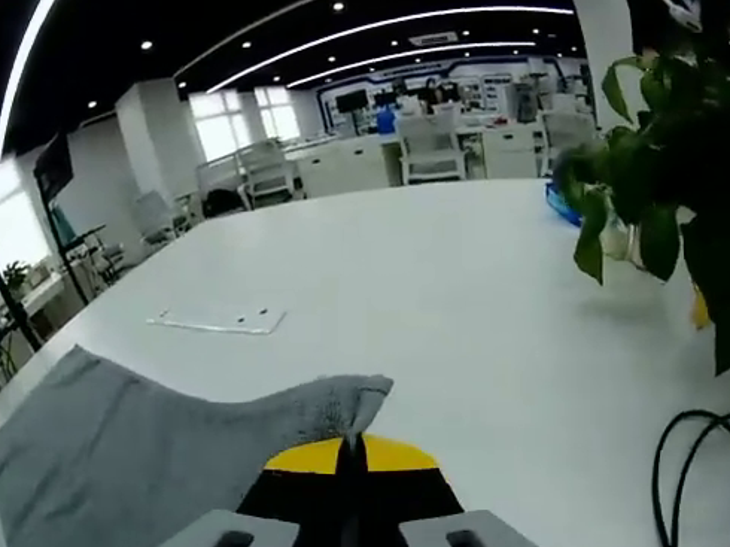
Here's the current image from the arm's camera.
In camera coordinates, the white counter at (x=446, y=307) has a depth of 0.339 m.
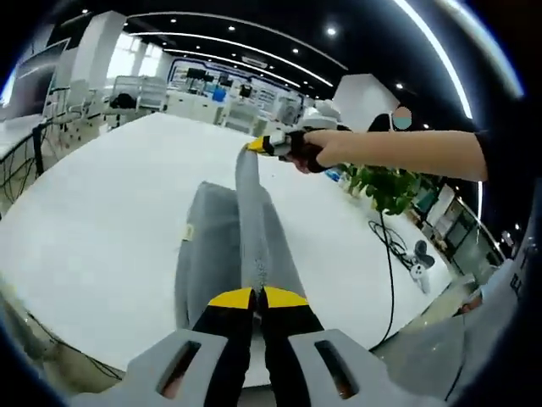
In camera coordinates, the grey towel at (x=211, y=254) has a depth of 0.271 m.
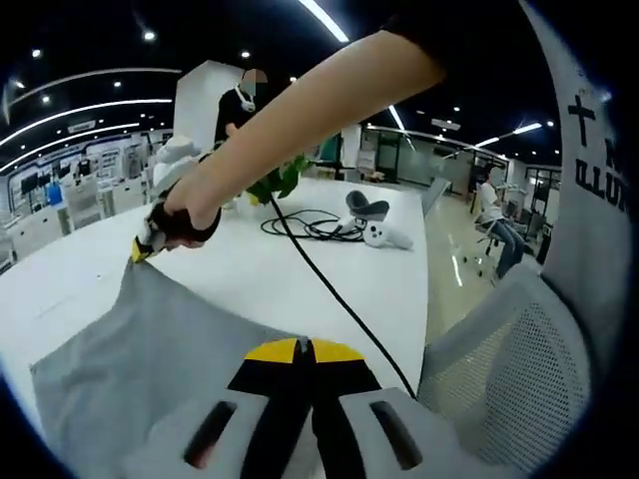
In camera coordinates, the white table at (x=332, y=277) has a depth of 0.395 m.
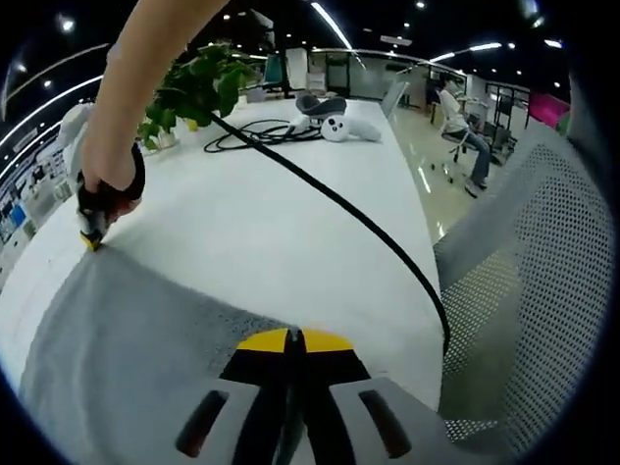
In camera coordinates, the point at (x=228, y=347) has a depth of 0.116 m.
